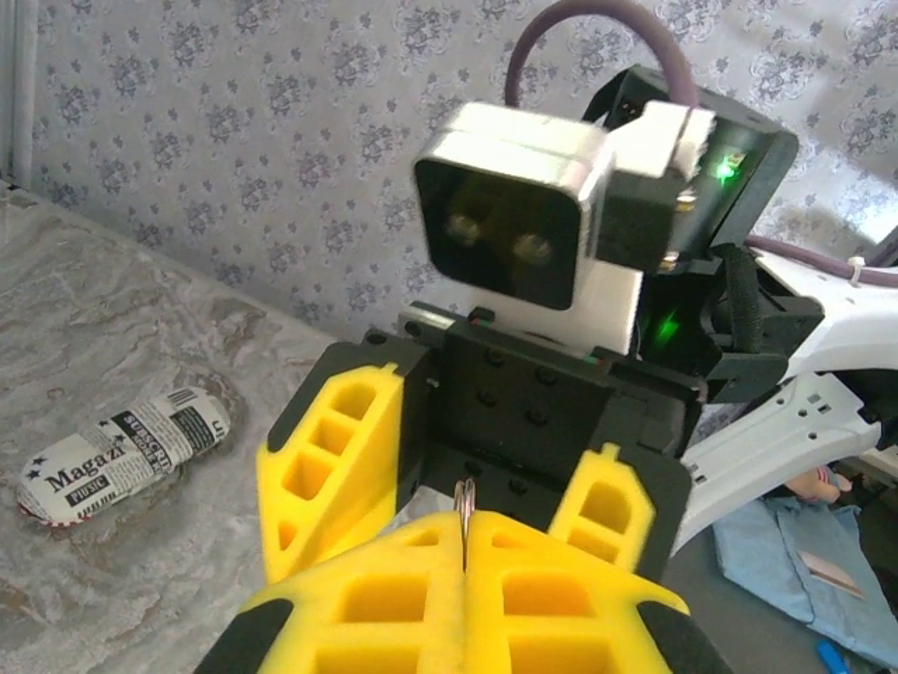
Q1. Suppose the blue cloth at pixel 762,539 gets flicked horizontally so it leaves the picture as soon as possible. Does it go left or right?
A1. right

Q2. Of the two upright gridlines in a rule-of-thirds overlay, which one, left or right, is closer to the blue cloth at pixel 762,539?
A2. right

